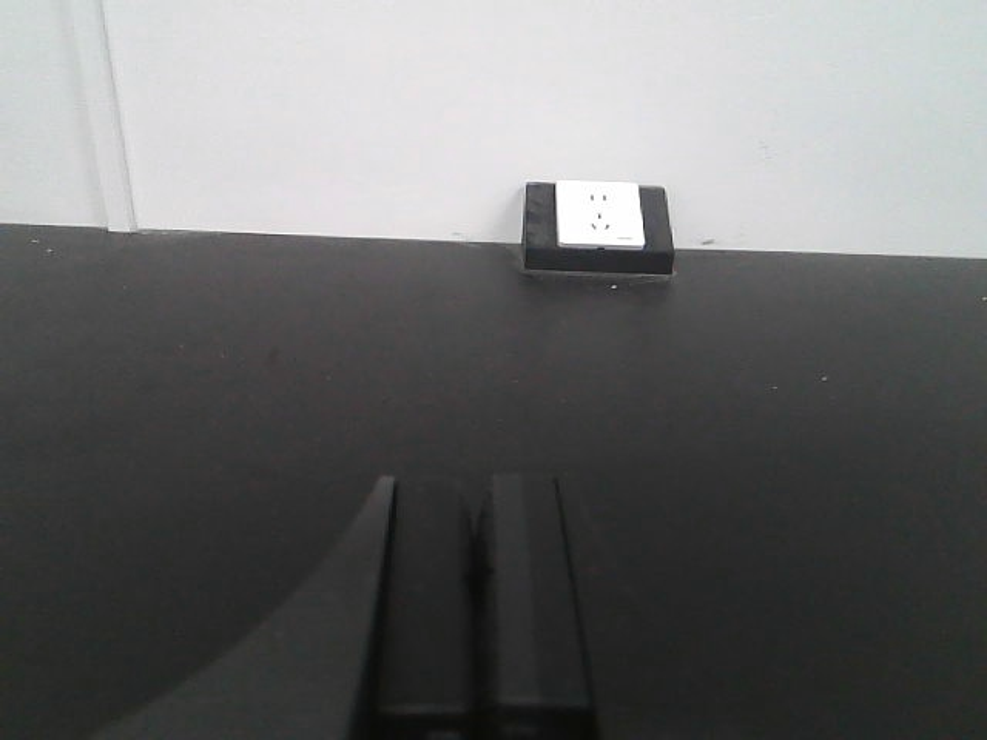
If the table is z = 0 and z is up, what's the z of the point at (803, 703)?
0.0 cm

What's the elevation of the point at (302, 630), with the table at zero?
18.8 cm

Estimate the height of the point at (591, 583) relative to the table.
18.7 cm

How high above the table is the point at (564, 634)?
18.8 cm

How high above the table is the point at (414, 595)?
18.6 cm

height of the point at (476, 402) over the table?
0.0 cm

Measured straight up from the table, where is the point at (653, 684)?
19.0 cm

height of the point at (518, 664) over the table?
18.8 cm

